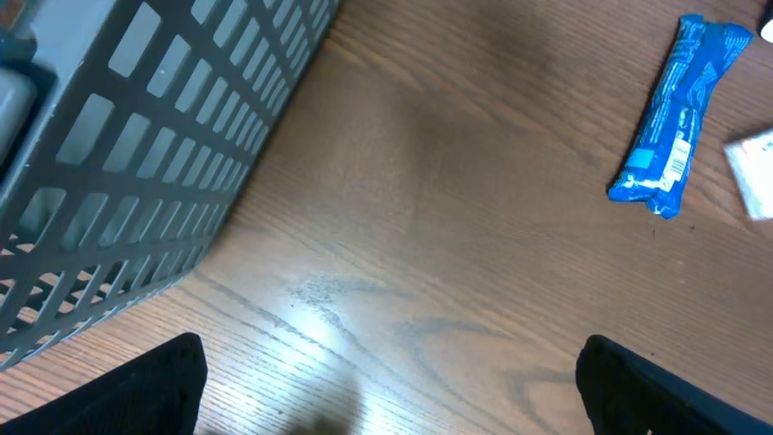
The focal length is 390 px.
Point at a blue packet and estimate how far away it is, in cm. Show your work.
Location: (709, 44)
Opposite edges: (644, 201), (718, 25)
Size in the image = √((718 - 644)² + (201 - 25)²) = 191 px
Real size ≈ 18.6 cm
Distance = focal length × real size / size in the image = 390 × 18.6 / 191 = 38.0 cm
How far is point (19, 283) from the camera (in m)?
0.141
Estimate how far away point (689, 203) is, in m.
0.378
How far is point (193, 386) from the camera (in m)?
0.097
